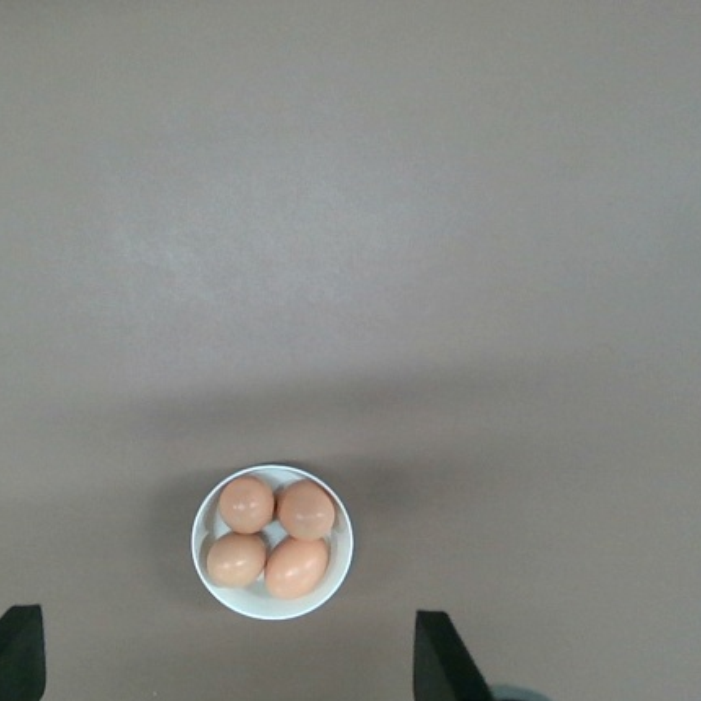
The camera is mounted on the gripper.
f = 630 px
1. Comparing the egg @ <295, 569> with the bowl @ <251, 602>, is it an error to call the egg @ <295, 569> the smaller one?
no
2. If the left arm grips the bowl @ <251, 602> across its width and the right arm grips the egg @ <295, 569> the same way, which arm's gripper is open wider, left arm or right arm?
left arm
